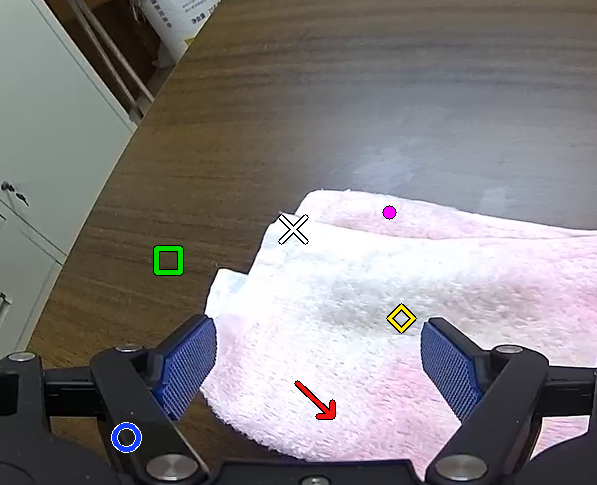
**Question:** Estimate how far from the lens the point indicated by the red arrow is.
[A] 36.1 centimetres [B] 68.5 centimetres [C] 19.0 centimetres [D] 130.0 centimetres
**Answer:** C

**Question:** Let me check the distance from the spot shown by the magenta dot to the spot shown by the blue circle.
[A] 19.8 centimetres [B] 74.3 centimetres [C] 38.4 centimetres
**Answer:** A

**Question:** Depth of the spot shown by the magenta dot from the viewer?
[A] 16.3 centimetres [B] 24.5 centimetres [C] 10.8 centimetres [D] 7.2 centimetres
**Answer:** B

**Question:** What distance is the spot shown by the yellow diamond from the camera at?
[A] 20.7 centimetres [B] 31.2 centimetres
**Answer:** A

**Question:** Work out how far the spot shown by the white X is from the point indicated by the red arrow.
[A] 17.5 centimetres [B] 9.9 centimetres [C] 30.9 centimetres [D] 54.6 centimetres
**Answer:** B

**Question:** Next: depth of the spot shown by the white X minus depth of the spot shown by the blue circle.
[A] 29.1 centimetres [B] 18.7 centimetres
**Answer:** B

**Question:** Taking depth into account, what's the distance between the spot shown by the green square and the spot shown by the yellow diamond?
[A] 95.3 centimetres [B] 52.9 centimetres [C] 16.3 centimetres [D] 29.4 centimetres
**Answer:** C

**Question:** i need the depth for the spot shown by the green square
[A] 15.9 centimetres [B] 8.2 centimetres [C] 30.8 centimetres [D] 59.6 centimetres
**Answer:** C

